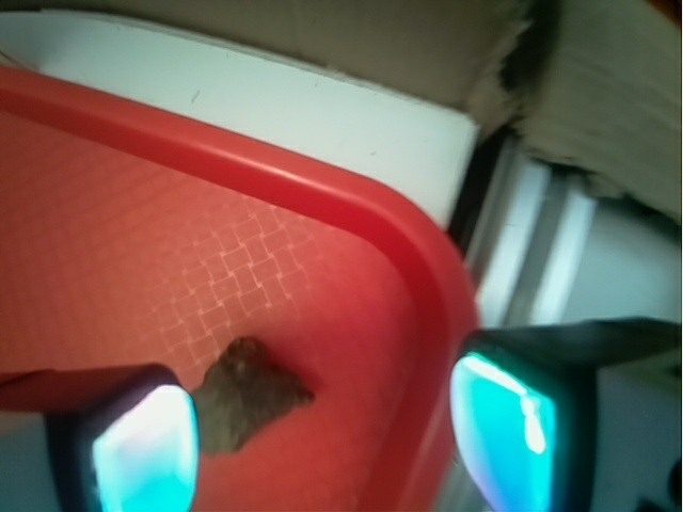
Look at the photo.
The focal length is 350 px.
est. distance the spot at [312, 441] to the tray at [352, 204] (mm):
87
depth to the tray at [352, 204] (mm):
121
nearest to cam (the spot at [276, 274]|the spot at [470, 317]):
spot at [470, 317]
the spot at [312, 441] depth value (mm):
128
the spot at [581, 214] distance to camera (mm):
120
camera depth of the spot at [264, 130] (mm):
146
